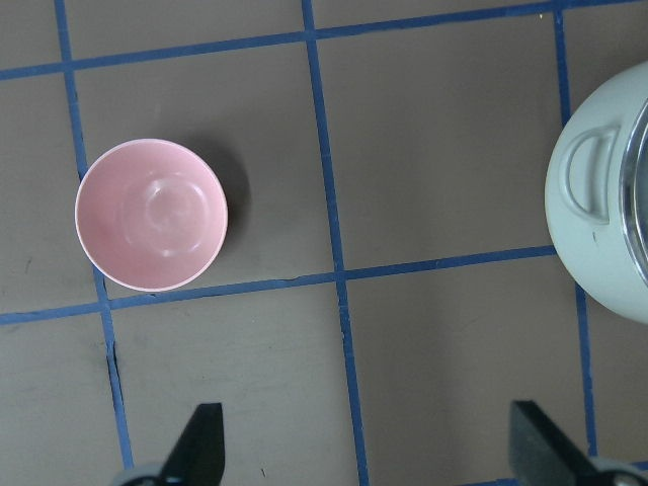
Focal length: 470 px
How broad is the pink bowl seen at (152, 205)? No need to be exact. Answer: Maybe 5 inches.
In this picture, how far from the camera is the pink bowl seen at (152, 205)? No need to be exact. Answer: It's 18 inches away.
